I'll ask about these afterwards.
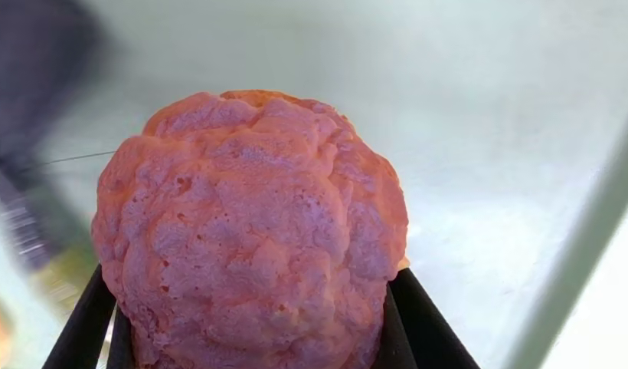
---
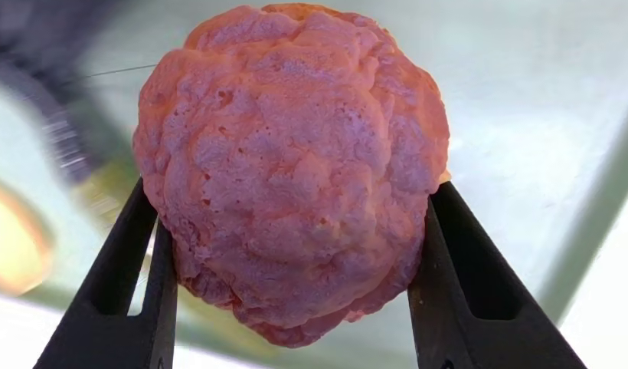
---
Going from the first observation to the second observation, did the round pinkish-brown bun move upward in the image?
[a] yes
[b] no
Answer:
[a]
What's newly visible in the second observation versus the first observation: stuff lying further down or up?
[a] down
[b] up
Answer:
[a]
